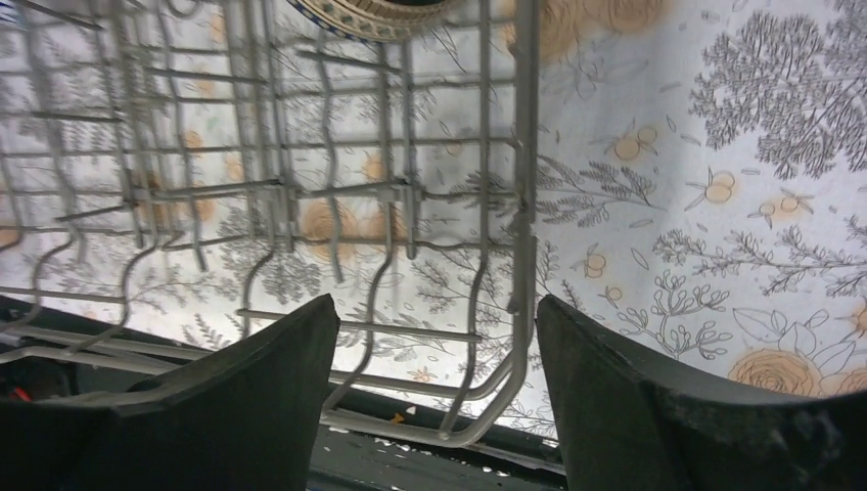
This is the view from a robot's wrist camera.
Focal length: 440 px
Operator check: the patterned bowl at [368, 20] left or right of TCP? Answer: Left.
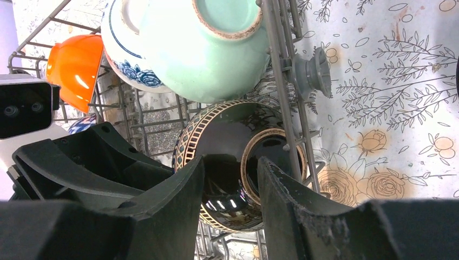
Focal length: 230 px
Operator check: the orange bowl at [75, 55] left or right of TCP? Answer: Left.
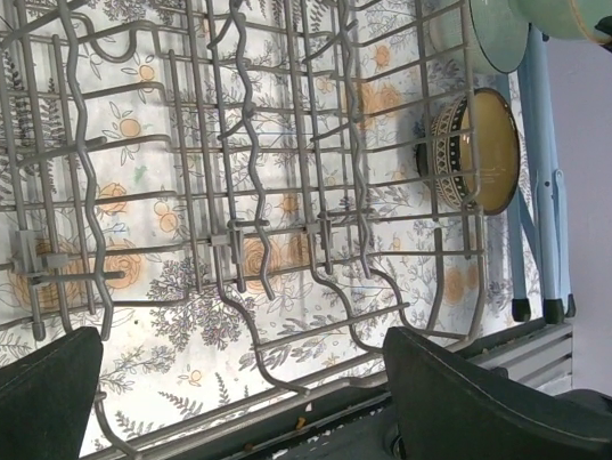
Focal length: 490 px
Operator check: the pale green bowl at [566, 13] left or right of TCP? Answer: Right.
